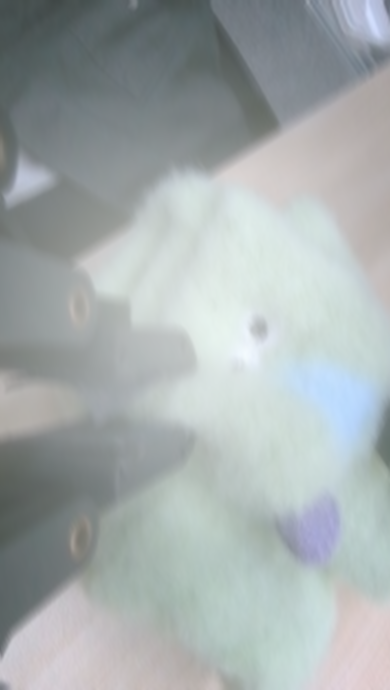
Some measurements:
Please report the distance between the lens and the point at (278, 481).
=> 100 millimetres
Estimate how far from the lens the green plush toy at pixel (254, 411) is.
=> 102 millimetres
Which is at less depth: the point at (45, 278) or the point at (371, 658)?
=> the point at (45, 278)
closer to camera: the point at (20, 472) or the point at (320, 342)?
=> the point at (20, 472)
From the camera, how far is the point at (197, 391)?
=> 86 millimetres
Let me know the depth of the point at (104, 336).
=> 71 millimetres
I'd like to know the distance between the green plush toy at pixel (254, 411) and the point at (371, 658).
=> 99 millimetres
